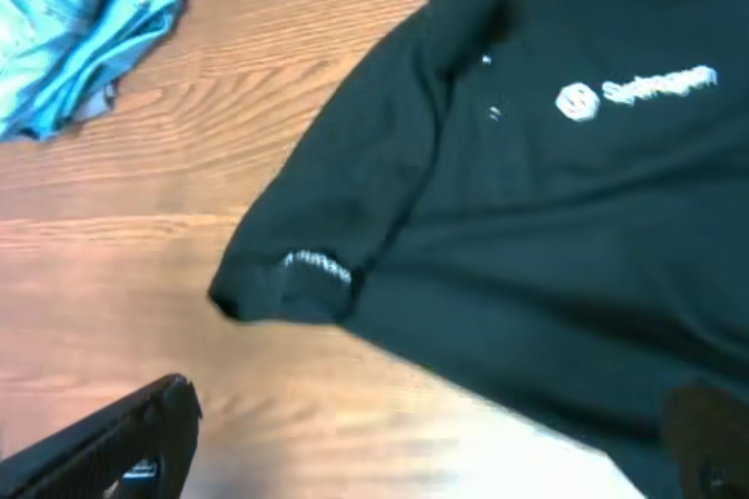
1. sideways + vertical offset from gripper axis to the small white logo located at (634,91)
0.133 m right / 0.012 m up
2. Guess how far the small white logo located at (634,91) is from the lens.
about 0.330 m
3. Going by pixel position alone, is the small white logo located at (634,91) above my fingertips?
yes
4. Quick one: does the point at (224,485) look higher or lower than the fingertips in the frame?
lower
